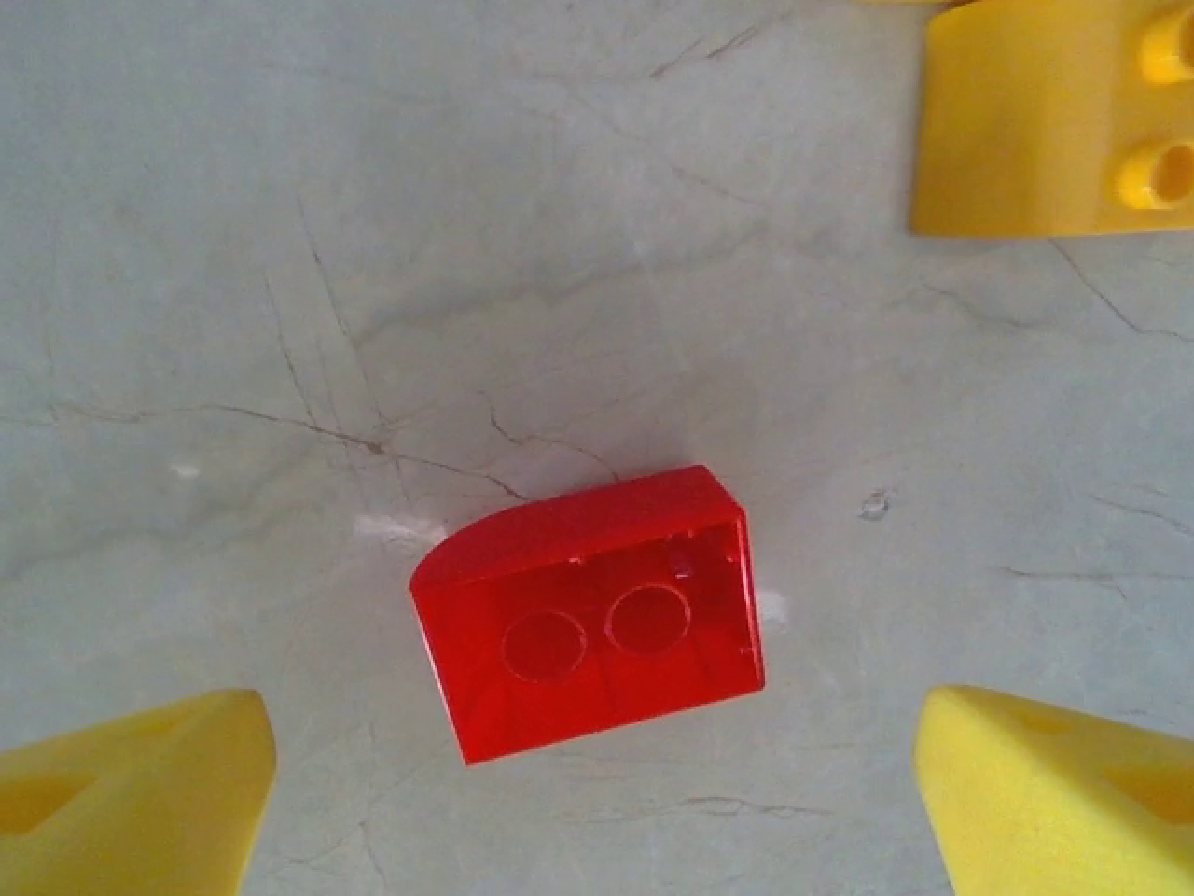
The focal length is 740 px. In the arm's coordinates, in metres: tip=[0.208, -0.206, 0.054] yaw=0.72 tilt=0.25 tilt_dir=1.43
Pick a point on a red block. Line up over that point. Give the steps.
Red block: at (590, 611)
Where the gripper would land: (571, 662)
Gap right in the picture ≈ 0.003 m
Gap up in the picture ≈ 0.008 m
Picture right, in the arm's axes = (cos(yaw), sin(yaw)) = (cos(0.72), sin(0.72)) = (0.752, 0.659)
Picture up, in the arm's axes = (-sin(yaw), cos(yaw)) = (-0.659, 0.752)
Move = gap right × picture right + gap up × picture up = 0.003 × (0.752, 0.659) + 0.008 × (-0.659, 0.752) = (-0.003, 0.008) m
Target = tip + move = (0.208, -0.206) + (-0.003, 0.008) = (0.205, -0.198) m
Distance to move = √((-0.003)² + 0.008²) = 0.009 m
Already lined up (within 0.02 m)? 0.009 < 0.02, so yes
